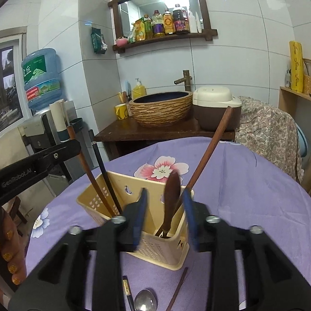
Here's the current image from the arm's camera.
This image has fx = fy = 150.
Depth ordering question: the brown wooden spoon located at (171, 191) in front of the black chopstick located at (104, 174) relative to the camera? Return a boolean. True
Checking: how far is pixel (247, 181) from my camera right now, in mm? I'd estimate 335 mm.
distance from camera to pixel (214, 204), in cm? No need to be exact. Somewhere near 31 cm.
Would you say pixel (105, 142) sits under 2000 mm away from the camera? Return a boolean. True
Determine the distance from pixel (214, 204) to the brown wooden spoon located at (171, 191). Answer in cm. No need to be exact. That's roughly 23 cm.
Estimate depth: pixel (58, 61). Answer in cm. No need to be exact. I'd estimate 68 cm.
